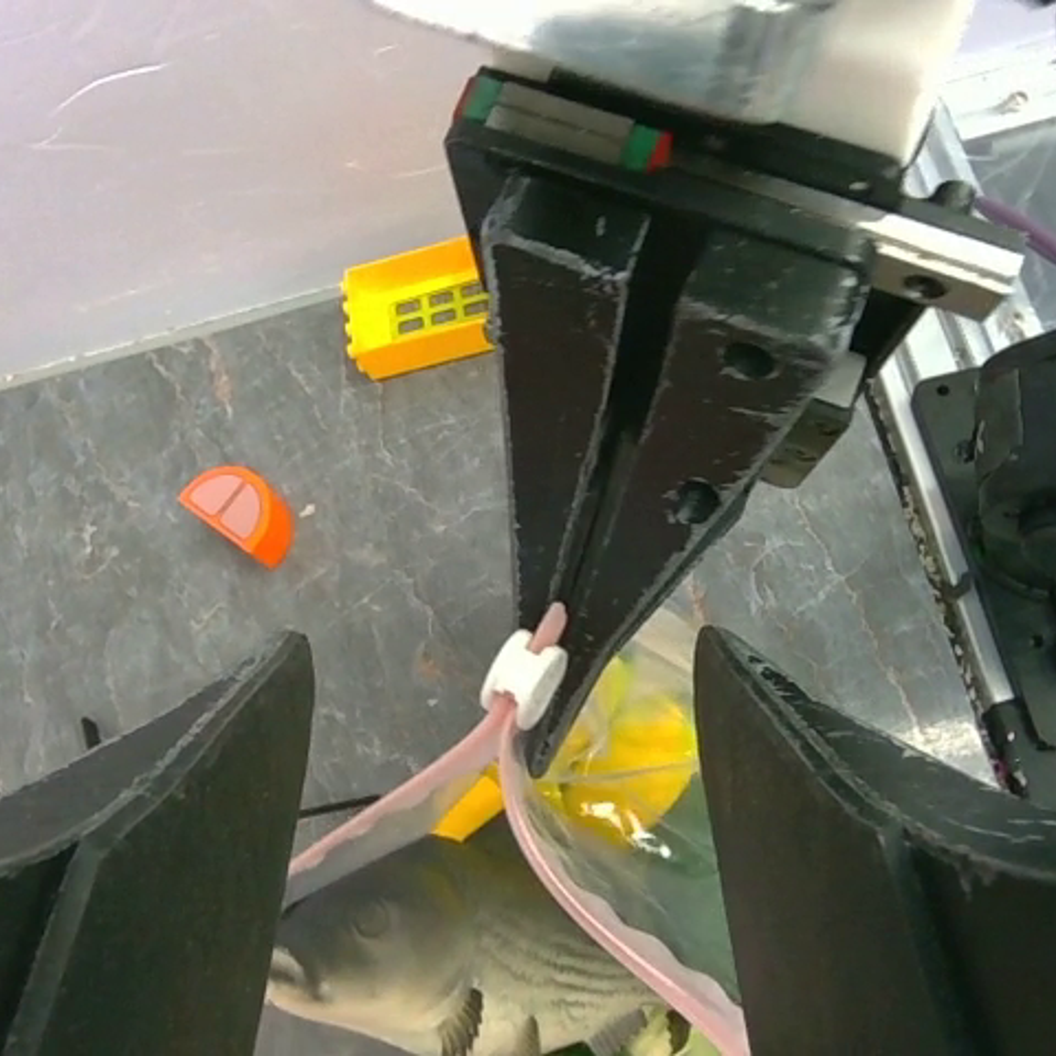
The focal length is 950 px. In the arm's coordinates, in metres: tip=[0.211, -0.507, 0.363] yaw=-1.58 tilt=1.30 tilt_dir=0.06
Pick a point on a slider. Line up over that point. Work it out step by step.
Slider: pixel (526, 672)
Where the gripper would land: (531, 682)
Error right in the image ≈ -0.001 m
Error up in the image ≈ 0.002 m
Image right, in the arm's axes = (cos(yaw), sin(yaw)) = (cos(-1.58), sin(-1.58)) = (-0.009, -1.000)
Image up, in the arm's axes = (-sin(yaw), cos(yaw)) = (1.000, -0.009)
Move = error right × image right + error up × image up = -0.001 × (-0.009, -1.000) + 0.002 × (1.000, -0.009) = (0.002, 0.001) m
Target = tip + move = (0.211, -0.507) + (0.002, 0.001) = (0.213, -0.506) m
Length of the move = √(0.002² + 0.001²) = 0.002 m
Lined up before the move (within 0.02 m)? 0.002 < 0.02, so yes
